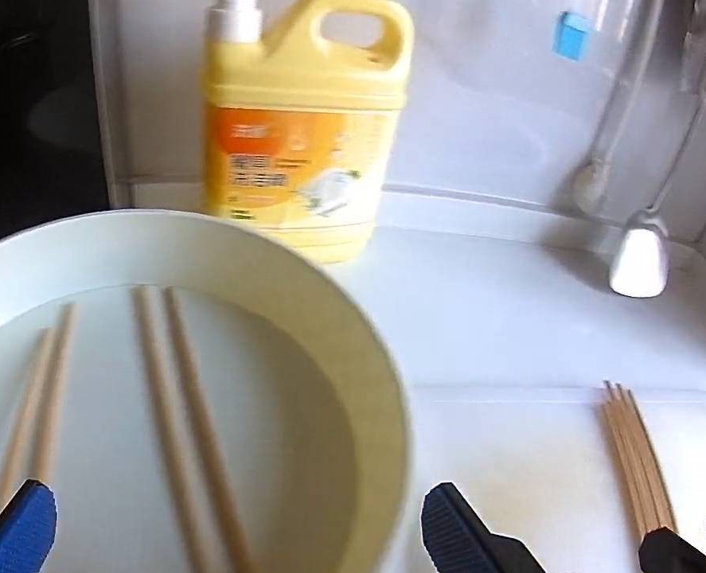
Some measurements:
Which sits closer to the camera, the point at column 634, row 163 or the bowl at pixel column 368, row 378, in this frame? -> bowl at pixel column 368, row 378
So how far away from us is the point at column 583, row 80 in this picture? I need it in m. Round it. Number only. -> 0.42
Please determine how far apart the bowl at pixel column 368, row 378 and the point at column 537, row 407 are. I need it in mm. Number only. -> 151
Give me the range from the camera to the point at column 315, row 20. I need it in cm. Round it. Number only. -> 28
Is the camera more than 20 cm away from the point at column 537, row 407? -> yes
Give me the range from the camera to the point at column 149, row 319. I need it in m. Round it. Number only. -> 0.29
